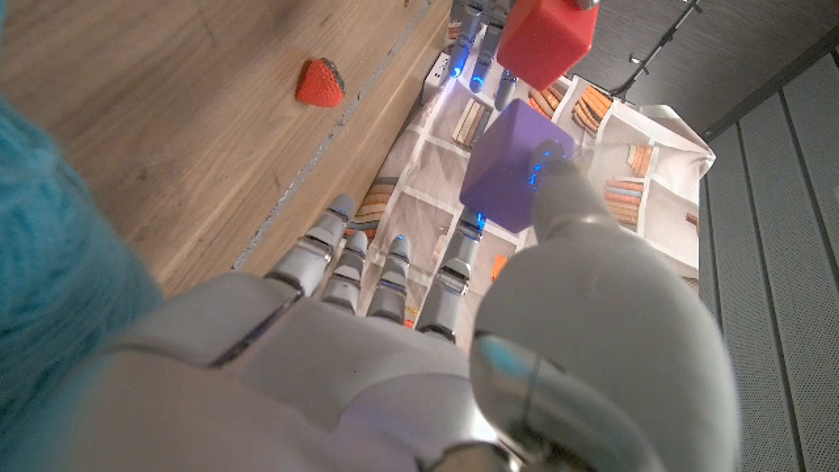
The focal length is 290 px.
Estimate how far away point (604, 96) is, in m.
0.889
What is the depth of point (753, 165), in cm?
142.7
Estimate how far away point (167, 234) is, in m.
0.222
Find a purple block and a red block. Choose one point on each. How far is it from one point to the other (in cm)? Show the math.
Purple block: pixel (517, 165), depth ≈ 12.2 cm
Red block: pixel (544, 38), depth ≈ 16.8 cm
Difference across the image ≈ 8.5 cm
Depth difference = 16.8 - 12.2 = 4.6 cm
Total distance = √(difference across the image² + depth difference²) = √(8.5² + 4.6²) = 9.7 cm
